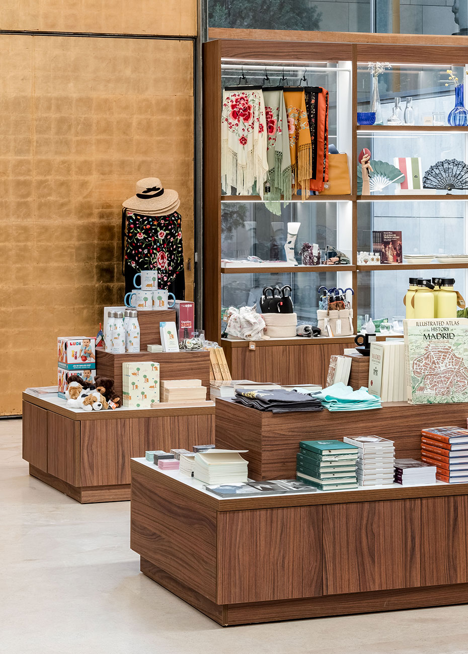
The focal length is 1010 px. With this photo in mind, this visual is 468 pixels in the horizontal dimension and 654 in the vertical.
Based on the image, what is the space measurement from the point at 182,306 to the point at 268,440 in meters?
2.52

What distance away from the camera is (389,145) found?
28.0 ft

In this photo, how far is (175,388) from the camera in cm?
586

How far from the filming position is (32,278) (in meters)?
8.31

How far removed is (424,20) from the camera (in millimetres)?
8789

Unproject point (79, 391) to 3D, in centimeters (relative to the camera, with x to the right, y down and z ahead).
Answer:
(-88, 37, 573)

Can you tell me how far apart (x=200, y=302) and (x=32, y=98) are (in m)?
2.18

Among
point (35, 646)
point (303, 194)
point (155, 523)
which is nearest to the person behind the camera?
point (35, 646)

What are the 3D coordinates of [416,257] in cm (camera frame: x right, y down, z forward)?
(155, -59, 853)

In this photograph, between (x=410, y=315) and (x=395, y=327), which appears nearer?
(x=410, y=315)

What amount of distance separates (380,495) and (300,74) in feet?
17.0

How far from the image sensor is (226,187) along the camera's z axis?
26.5 feet

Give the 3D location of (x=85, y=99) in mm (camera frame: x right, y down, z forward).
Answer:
(-1226, -1879, 8320)

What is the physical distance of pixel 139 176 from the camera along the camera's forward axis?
8500mm

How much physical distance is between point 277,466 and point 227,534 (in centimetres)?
42

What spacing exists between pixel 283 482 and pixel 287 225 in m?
4.72

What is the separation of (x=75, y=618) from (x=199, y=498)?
65cm

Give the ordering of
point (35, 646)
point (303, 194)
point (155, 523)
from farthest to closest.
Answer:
1. point (303, 194)
2. point (155, 523)
3. point (35, 646)

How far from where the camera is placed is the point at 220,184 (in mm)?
8031

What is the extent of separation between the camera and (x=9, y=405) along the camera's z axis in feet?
27.6

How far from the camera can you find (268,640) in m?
3.49

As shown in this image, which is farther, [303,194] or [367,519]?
[303,194]

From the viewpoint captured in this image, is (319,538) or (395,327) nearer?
(319,538)
